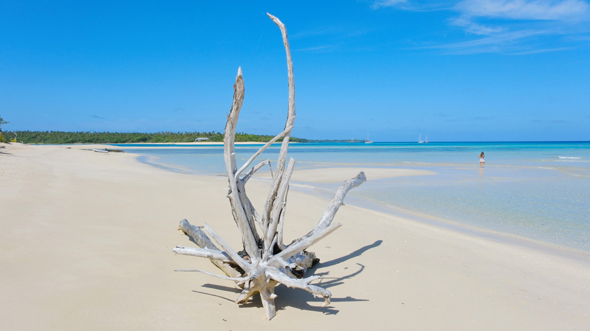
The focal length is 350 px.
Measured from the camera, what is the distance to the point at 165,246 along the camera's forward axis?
5281 millimetres

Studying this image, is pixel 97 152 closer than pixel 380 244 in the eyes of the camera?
No

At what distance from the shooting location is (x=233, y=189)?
12.7ft

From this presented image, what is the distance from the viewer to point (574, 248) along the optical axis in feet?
20.7

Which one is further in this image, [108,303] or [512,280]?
[512,280]

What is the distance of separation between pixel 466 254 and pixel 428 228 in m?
1.65

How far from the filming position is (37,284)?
3586mm

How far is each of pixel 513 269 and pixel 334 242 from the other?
107 inches

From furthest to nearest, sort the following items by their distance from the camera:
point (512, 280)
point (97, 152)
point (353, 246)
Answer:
point (97, 152)
point (353, 246)
point (512, 280)

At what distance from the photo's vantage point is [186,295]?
3.79 meters

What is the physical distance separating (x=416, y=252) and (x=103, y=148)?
49.9 m

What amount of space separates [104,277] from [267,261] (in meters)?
1.87

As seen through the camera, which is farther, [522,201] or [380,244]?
[522,201]

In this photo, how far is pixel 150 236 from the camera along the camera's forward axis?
222 inches

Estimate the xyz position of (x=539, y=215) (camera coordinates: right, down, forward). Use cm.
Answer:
(617, 126, 886)

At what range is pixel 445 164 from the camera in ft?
90.9

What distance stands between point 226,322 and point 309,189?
10.1 meters

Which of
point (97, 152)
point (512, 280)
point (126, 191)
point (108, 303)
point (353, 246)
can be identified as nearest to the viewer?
point (108, 303)

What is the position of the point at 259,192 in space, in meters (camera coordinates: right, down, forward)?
(-1.20, 0.90, 11.79)

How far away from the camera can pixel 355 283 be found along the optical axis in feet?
14.5

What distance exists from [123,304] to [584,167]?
99.5 ft

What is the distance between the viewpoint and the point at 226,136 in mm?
3771

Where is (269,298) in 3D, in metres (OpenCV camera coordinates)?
(-0.26, 1.34, 3.53)
